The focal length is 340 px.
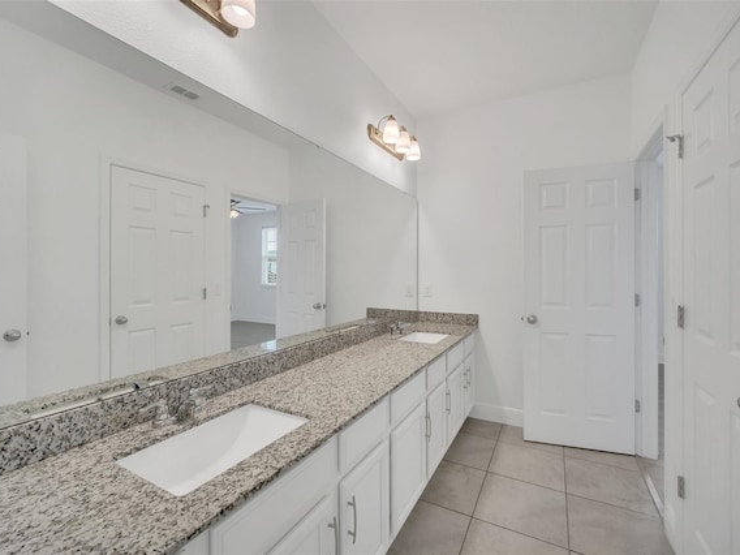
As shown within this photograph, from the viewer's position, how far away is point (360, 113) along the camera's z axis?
2.32 meters

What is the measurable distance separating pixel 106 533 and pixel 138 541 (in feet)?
0.25

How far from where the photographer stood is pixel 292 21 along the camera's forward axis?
169 centimetres

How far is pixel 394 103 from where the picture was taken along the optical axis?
9.19 feet

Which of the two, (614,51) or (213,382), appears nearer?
(213,382)

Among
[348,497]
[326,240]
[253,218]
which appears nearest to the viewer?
[348,497]

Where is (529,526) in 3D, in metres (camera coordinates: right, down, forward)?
(0.80, 1.25, 1.72)

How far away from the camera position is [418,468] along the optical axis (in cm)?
172

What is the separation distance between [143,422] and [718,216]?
199 centimetres

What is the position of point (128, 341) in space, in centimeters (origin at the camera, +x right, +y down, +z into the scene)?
(-73, 20, 107)

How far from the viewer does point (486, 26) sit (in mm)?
1988

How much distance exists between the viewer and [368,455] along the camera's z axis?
128 centimetres

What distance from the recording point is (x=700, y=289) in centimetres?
128

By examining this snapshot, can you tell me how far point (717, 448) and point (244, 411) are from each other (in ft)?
5.40

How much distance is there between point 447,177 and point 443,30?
1216 millimetres

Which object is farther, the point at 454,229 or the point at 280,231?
the point at 454,229

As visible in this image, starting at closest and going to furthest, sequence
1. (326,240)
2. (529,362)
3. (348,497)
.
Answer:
1. (348,497)
2. (326,240)
3. (529,362)

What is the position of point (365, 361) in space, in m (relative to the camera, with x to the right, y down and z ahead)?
(-0.02, 0.44, 1.80)

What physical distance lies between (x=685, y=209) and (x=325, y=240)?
1692 mm

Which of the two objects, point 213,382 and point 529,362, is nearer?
point 213,382

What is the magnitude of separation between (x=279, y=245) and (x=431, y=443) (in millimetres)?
1344

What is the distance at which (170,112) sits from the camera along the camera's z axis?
1158mm

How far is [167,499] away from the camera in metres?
0.72
